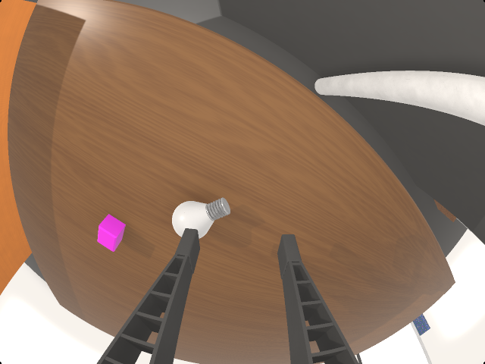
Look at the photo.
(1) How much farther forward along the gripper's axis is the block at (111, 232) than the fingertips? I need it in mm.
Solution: 20mm
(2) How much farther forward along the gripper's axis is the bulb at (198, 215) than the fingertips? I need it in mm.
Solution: 21mm
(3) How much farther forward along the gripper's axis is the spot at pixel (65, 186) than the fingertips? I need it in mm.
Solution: 38mm
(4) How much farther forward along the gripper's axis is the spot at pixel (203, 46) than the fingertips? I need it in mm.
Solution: 47mm
